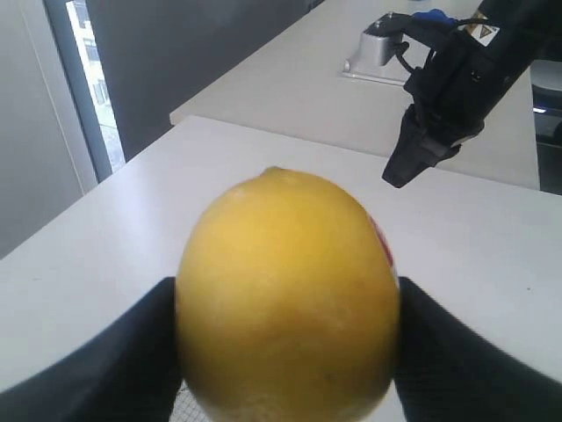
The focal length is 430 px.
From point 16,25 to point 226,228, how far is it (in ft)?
3.40

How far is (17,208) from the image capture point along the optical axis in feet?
3.46

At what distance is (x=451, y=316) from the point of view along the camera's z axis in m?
0.09

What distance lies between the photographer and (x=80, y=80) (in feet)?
3.33

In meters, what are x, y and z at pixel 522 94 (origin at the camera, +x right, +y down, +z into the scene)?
(0.546, -0.217, 0.978)

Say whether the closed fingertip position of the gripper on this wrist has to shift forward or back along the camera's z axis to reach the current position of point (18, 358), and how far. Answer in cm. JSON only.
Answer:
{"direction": "forward", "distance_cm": 29.5}

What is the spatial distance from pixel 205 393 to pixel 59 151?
113.5cm

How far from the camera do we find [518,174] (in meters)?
0.72

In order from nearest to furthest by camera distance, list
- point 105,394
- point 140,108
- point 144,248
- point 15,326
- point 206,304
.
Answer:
point 105,394, point 206,304, point 15,326, point 144,248, point 140,108

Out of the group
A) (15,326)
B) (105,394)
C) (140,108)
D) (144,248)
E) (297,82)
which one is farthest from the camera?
(140,108)

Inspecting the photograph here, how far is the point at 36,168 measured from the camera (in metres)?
1.05

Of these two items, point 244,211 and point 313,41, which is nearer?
point 244,211

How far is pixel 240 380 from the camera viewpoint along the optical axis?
8.6 cm

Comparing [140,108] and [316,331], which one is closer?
[316,331]

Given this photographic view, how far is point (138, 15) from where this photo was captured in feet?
3.47

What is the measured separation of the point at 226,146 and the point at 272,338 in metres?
0.68

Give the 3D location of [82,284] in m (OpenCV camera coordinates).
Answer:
(-0.222, 0.104, 0.490)

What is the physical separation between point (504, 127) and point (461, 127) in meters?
0.55

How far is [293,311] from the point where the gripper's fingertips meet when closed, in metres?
0.04

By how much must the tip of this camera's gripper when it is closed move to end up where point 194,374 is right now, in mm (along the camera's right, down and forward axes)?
(-20, 8, -26)

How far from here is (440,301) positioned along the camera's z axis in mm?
496

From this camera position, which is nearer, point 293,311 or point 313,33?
point 293,311

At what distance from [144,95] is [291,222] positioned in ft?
3.77

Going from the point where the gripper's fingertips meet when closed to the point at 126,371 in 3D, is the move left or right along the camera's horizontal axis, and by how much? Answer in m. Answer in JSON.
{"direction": "left", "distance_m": 0.028}

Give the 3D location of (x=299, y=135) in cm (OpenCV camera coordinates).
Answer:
(3.6, -10.2, 78.9)

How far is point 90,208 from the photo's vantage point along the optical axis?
1.984ft

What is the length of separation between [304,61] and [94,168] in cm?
61.6
